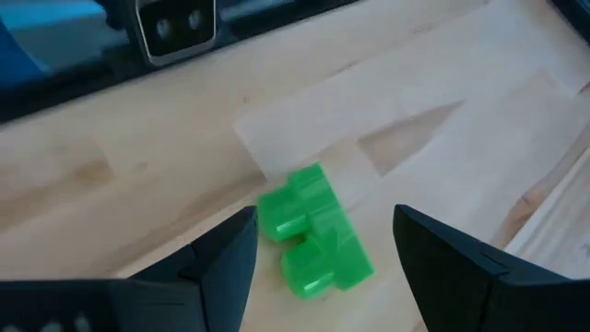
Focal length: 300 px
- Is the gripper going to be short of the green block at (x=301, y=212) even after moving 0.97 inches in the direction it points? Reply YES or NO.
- YES.
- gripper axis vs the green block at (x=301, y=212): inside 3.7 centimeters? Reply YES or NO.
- YES.
